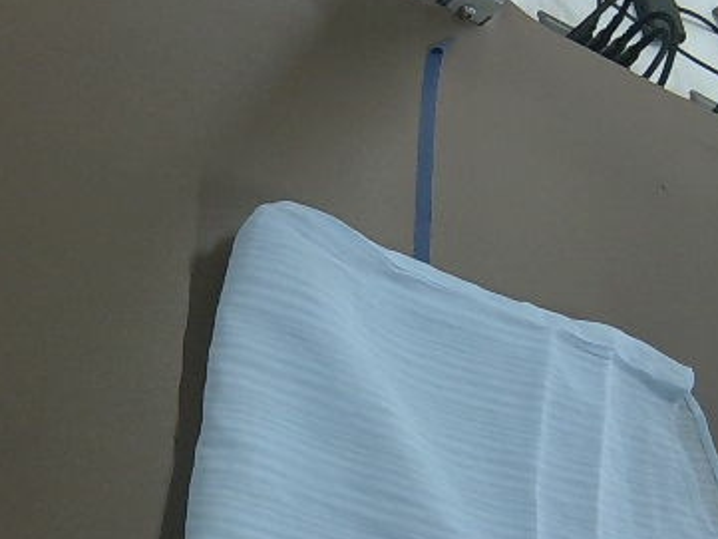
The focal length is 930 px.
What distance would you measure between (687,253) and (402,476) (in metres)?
0.273

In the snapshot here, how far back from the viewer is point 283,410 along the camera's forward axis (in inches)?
15.37

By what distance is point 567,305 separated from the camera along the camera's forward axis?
20.14 inches

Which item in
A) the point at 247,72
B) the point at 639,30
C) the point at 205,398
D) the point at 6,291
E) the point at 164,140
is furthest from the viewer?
the point at 639,30

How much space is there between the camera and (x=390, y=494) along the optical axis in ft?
1.333

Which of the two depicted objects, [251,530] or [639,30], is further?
[639,30]

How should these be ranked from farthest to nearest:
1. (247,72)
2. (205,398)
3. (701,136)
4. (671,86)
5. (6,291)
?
(671,86)
(701,136)
(247,72)
(205,398)
(6,291)

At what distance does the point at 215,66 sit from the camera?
1.422 ft

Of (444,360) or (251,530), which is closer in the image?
(251,530)

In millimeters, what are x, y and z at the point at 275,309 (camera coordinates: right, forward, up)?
(-36, 401, -17)

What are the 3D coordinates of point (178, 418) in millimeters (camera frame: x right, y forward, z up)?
(-72, 365, -60)

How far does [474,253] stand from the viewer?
48.6 cm

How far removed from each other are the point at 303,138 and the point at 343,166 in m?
0.024

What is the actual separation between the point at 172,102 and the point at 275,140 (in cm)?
5.3

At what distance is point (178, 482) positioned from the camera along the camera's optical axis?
0.357 meters

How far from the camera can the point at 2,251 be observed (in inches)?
13.69

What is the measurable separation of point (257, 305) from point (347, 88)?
138 millimetres

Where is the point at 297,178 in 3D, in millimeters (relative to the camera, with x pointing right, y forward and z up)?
(-29, 438, 43)

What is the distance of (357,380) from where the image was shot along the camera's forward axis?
417mm

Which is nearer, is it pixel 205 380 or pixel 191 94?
pixel 205 380

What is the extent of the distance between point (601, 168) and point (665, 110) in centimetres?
9.2

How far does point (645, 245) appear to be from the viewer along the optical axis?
566mm
